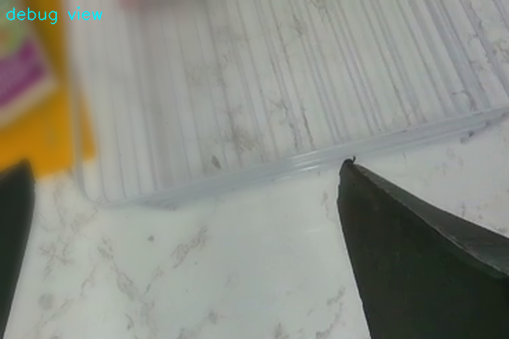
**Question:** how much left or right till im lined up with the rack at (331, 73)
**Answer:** 12.4 cm to the right.

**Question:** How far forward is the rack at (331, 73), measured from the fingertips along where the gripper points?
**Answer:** 23.5 cm.

